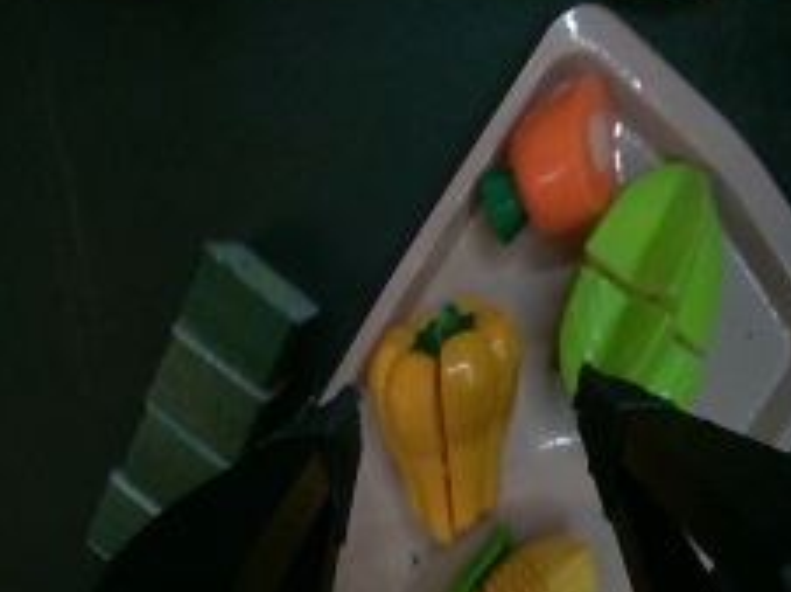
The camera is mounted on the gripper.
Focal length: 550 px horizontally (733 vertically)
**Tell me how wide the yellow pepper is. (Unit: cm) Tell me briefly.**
Roughly 4.3 centimeters.

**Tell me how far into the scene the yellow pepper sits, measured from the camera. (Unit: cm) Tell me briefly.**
Roughly 16.8 centimeters from the viewpoint.

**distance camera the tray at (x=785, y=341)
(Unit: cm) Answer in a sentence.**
It's 21.4 centimeters away.

